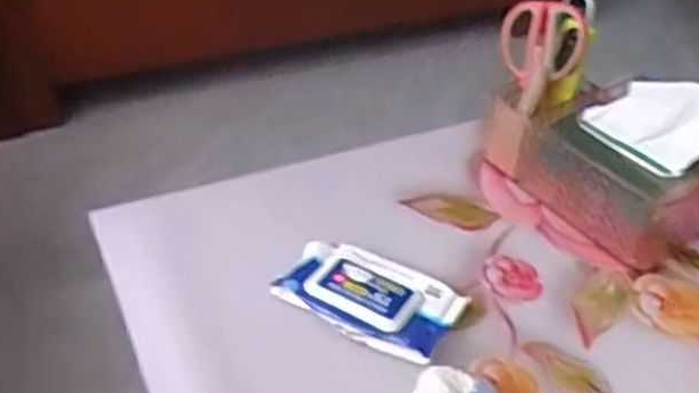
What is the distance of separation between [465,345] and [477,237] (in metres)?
0.138

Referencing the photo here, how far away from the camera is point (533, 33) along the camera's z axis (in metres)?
0.871

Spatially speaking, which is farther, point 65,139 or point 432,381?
point 65,139

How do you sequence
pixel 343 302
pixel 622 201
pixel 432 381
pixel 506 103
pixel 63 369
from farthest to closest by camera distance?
pixel 63 369 → pixel 506 103 → pixel 622 201 → pixel 343 302 → pixel 432 381

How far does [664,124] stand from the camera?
777 mm

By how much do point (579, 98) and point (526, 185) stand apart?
11.6 cm

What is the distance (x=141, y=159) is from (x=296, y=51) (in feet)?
1.278

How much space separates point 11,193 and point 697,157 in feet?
4.215

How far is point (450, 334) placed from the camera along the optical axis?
0.702 metres

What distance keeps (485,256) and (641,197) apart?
0.525 feet

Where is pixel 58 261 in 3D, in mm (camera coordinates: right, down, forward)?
(-553, 122, 1570)

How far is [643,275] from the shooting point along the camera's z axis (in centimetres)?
77.2

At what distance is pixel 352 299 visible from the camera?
27.82 inches

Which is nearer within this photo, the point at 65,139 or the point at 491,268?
the point at 491,268

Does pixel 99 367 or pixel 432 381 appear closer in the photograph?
pixel 432 381

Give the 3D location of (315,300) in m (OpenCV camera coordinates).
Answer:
(-0.029, 0.090, 0.713)

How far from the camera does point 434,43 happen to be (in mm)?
1707

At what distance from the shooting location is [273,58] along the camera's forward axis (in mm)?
1681

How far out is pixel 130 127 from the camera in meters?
1.602

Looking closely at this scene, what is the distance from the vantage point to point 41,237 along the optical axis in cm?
158.4

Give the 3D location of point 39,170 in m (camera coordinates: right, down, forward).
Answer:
(-0.597, -0.052, 1.578)

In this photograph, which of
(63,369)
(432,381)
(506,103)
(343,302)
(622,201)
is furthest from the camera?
(63,369)

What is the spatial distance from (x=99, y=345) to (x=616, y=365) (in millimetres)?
1110
